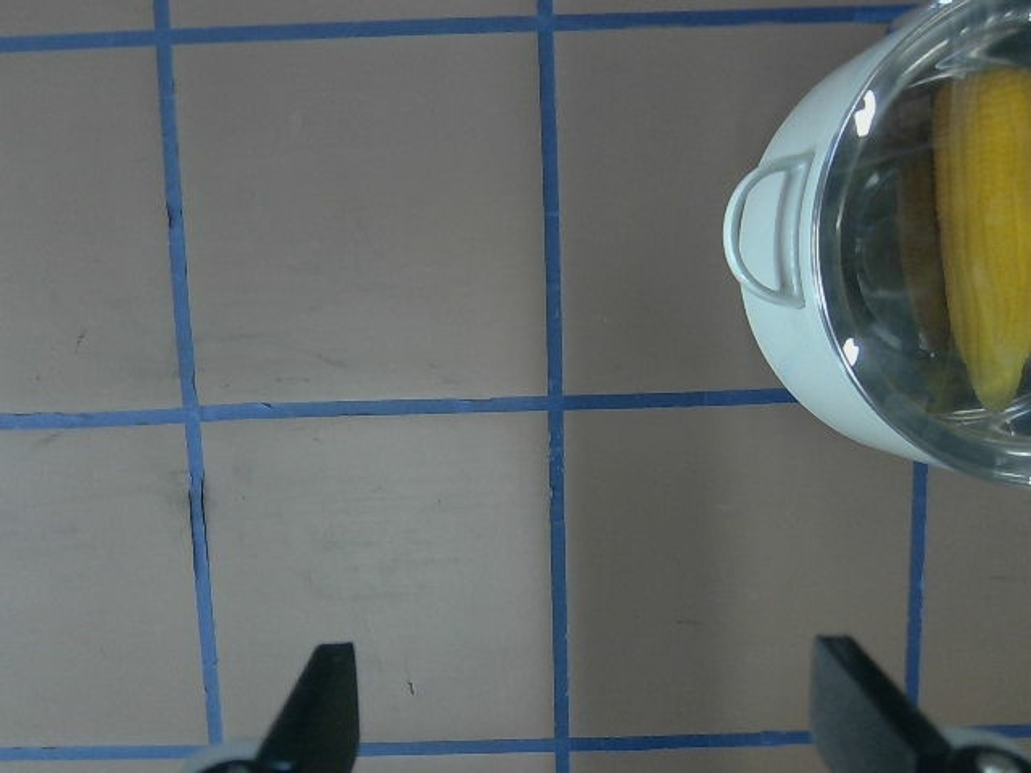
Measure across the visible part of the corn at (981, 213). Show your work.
Actual size: about 17.5 cm
Endpoints: (981, 73), (981, 403)
Size in the image = 403 - 73 = 330 px
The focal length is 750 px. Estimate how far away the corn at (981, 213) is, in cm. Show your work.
Distance from the camera = focal length * actual size / size in the image = 750 * 17.5 / 330 = 39.8 cm
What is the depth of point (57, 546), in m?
0.50
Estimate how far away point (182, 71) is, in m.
0.47
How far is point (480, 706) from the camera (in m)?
0.51
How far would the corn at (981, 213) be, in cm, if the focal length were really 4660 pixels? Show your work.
Distance from the camera = focal length * actual size / size in the image = 4660 * 17.5 / 330 = 247.1 cm
